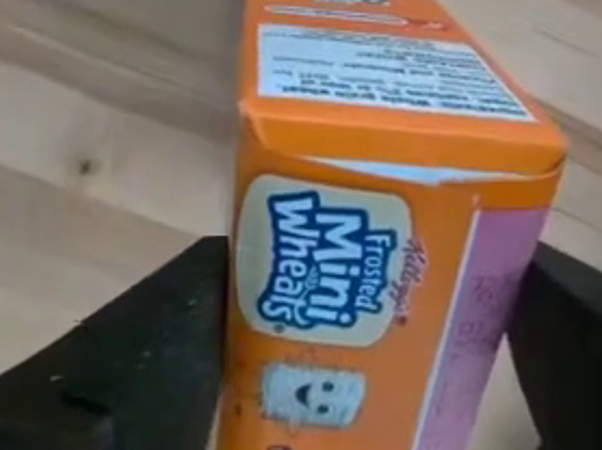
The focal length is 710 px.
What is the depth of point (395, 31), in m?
0.125
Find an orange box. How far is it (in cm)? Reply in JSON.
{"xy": [399, 148], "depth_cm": 8.4}
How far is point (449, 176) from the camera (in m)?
0.085
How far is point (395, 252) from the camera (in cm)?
8.8
